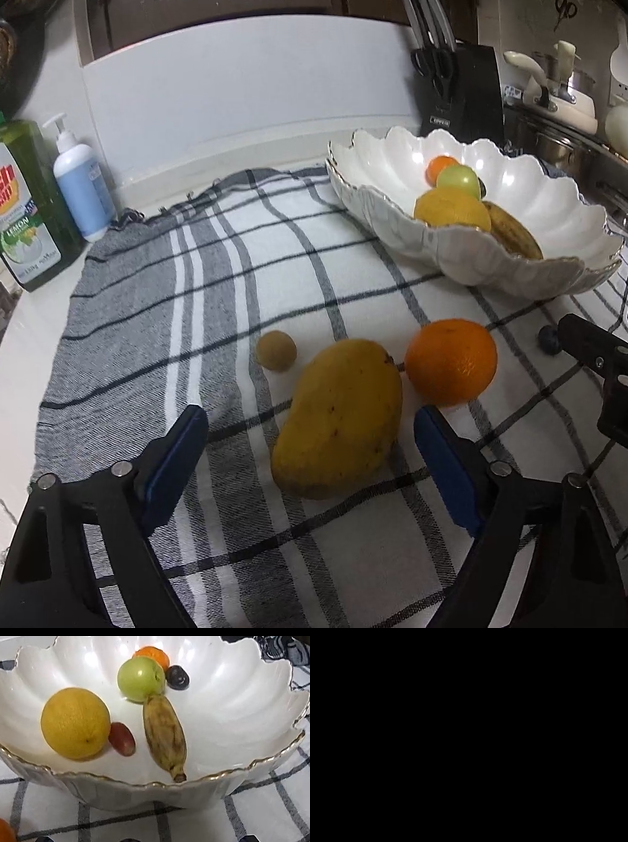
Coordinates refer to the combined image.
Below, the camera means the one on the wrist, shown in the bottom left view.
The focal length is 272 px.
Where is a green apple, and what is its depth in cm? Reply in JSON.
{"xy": [141, 680], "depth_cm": 25.4}
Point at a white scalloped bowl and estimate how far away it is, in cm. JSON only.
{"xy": [142, 797], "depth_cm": 13.9}
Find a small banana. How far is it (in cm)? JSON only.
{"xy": [165, 736], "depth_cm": 20.3}
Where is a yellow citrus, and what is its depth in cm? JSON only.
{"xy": [75, 723], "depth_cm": 18.5}
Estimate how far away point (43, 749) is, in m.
0.215
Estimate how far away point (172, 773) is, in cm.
19.5
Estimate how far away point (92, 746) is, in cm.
19.8
